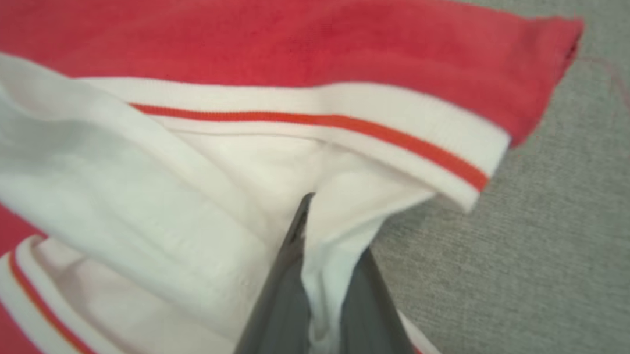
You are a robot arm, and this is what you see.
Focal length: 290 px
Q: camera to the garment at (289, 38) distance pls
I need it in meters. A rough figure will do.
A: 0.10
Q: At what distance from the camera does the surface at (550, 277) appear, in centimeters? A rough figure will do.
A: 10
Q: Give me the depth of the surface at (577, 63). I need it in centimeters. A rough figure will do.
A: 11
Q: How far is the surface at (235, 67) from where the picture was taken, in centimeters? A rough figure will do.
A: 10
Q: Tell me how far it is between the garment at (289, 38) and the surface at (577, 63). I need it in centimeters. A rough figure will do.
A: 12
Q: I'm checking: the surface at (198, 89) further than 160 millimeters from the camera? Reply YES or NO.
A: NO
